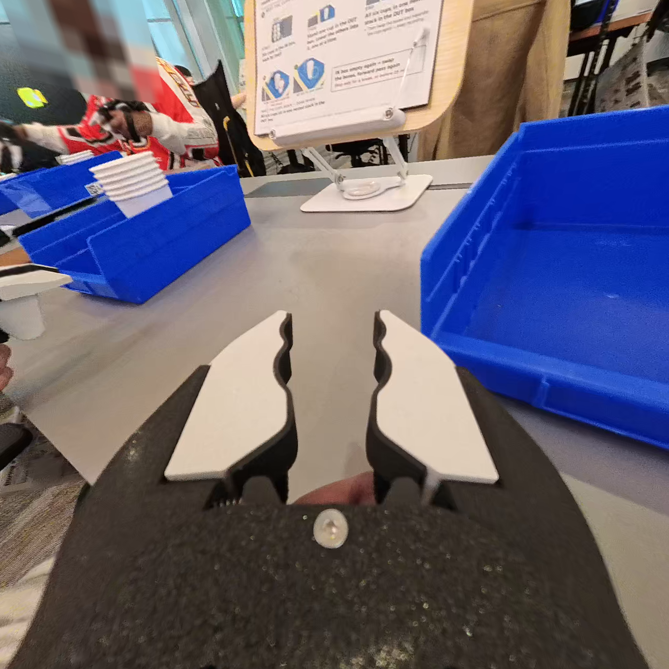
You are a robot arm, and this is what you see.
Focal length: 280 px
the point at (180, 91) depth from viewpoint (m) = 1.10
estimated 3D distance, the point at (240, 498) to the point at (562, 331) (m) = 0.25
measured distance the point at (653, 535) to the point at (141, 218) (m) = 0.53
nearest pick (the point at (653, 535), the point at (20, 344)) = point at (653, 535)
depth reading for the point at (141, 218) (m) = 0.38
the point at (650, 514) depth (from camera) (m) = 0.13
